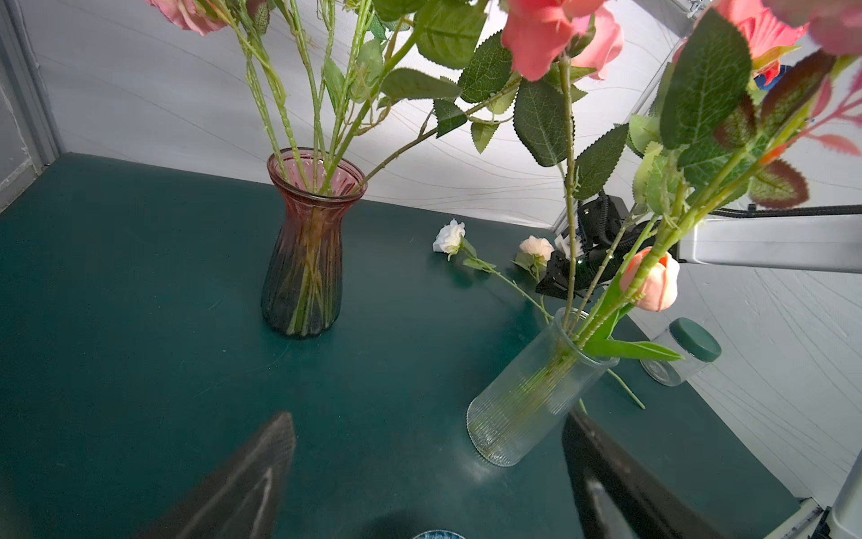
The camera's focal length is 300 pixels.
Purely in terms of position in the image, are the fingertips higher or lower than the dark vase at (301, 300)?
lower
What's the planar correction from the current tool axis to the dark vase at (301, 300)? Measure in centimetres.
15.5 to the left; 12.1 down
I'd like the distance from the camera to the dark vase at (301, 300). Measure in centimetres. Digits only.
37.2
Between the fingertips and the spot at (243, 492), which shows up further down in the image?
the spot at (243, 492)
